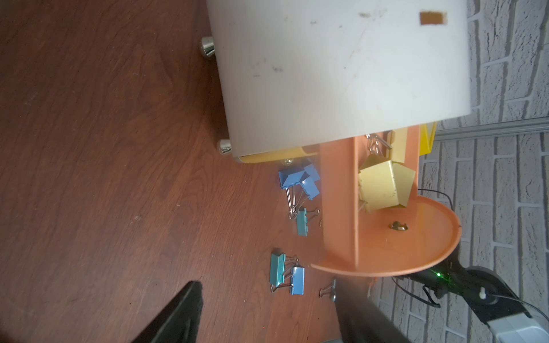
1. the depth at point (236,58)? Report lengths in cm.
16.4 cm
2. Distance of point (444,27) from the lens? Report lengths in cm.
11.8 cm
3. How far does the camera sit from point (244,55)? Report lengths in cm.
15.6 cm
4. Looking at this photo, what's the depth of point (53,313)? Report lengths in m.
0.176 m
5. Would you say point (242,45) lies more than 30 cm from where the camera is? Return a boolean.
False
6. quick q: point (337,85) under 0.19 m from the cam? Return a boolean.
True
